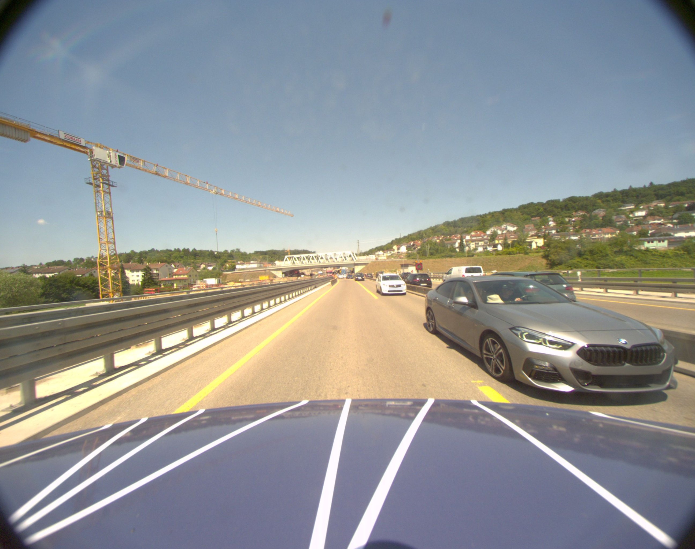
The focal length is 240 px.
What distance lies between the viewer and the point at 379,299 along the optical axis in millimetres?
15324

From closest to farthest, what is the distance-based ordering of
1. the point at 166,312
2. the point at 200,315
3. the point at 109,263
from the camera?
the point at 166,312, the point at 200,315, the point at 109,263

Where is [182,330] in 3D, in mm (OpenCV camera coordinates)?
(-3658, 1171, 5357)

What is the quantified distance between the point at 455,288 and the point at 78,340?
257 inches

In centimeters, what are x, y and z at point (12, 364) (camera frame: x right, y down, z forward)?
(-363, 95, 263)

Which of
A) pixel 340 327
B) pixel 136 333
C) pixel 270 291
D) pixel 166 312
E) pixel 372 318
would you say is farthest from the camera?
pixel 270 291

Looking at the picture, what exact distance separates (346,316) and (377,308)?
239 centimetres

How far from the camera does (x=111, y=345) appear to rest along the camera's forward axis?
12.3ft

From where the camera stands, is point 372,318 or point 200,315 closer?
point 200,315

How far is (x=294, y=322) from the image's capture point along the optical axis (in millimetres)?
8823

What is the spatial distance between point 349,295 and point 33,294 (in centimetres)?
6988

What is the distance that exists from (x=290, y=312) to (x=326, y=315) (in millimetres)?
2073

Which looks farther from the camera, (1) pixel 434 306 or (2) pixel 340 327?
(2) pixel 340 327

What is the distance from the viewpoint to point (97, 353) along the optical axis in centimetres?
352

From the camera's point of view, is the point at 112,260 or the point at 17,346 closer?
the point at 17,346

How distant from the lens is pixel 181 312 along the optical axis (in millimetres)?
5310

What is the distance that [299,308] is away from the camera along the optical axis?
40.9 feet

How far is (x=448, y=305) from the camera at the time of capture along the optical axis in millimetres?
5044

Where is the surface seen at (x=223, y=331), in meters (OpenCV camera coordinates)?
(-3.81, 1.64, 7.41)

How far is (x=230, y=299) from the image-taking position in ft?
24.9

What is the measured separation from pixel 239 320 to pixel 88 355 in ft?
19.2

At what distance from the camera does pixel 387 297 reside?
16645 millimetres

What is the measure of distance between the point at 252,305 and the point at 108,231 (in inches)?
2081
